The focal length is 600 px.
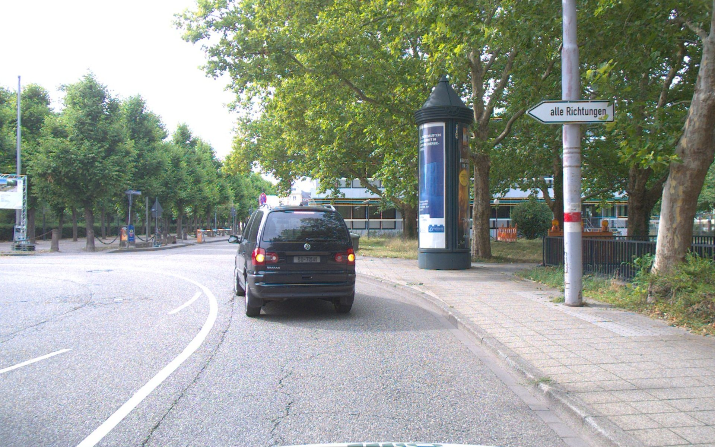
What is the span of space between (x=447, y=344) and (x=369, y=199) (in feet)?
137

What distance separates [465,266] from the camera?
16904 millimetres

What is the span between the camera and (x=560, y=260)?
16.4 meters

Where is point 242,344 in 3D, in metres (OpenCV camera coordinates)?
(-1.52, 1.48, 7.54)

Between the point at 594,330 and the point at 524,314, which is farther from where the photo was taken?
the point at 524,314

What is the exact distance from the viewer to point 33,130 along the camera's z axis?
4234 centimetres

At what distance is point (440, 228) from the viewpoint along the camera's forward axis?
16942 millimetres

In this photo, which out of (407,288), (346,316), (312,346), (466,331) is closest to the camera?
(312,346)

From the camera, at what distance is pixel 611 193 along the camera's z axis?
37377 millimetres

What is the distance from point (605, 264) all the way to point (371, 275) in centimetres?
570

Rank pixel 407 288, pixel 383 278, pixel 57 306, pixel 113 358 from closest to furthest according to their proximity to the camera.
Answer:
1. pixel 113 358
2. pixel 57 306
3. pixel 407 288
4. pixel 383 278

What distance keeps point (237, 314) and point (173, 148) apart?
42.4 metres

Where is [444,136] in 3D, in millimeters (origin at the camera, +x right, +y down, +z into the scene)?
(2299, -2228, 16929)

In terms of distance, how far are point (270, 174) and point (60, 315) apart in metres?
35.0

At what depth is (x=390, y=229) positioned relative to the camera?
56140 mm

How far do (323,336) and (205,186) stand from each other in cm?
5040

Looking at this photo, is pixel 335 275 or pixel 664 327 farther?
pixel 335 275

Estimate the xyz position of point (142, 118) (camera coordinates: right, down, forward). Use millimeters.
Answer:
(-15630, -6835, 42572)

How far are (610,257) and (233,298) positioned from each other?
8.65 m

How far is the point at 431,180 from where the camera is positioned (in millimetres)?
17074

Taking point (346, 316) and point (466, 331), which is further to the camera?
point (346, 316)

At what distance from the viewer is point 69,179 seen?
33.2 metres

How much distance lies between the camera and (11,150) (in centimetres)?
3668
